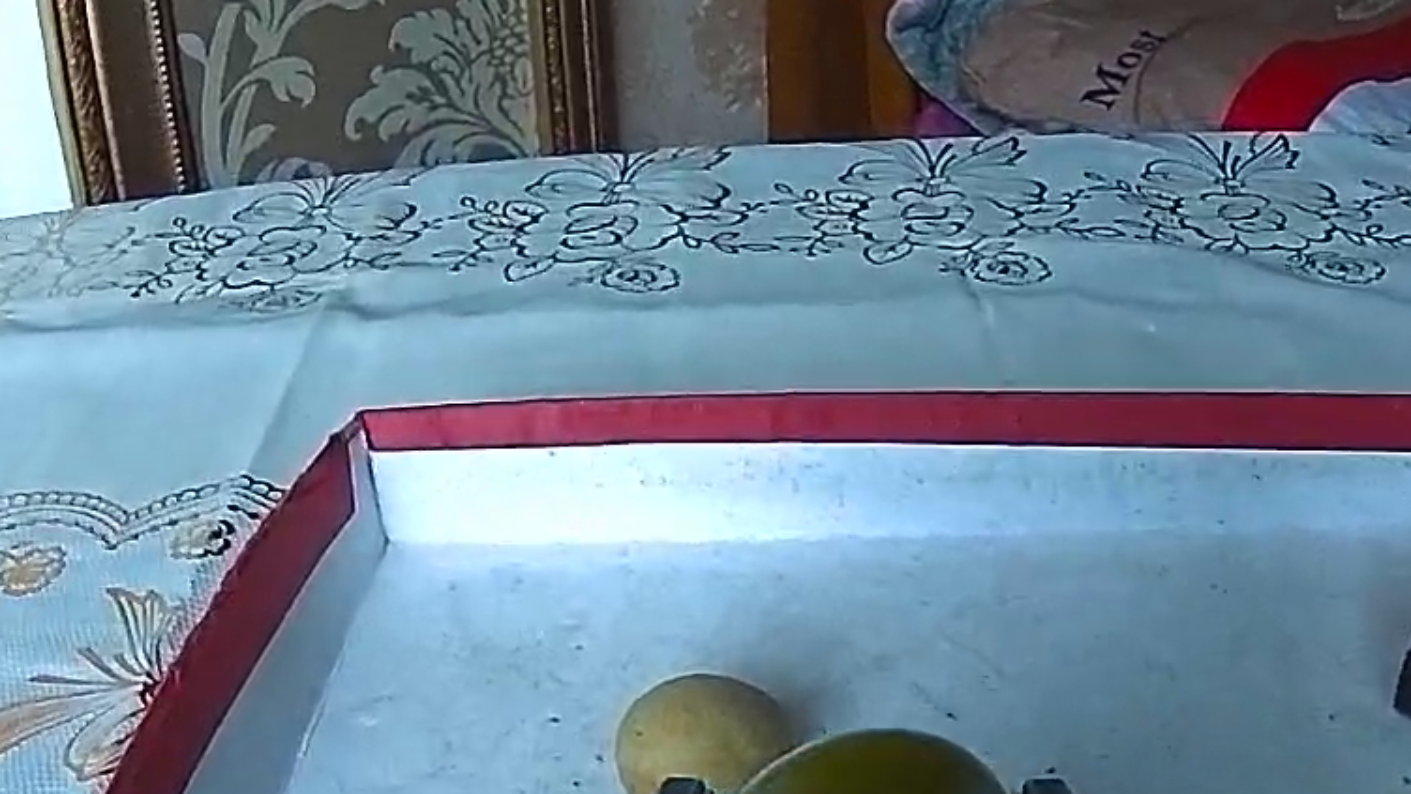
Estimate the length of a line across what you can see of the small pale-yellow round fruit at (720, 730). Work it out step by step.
Physical span ~ 3.2 cm
Opposite edges: (612, 746), (792, 721)
Span in pixels = sqrt((792 - 612)**2 + (746 - 721)**2) = 182 px
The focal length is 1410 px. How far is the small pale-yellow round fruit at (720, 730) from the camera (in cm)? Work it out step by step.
Depth = focal length * physical span / span in pixels = 1410 * 3.2 / 182 = 24.8 cm
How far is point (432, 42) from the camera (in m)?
0.913
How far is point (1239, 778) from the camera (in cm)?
25.6
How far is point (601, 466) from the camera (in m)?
0.313
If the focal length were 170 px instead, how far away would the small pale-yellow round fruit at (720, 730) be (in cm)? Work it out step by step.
Depth = focal length * physical span / span in pixels = 170 * 3.2 / 182 = 3.0 cm
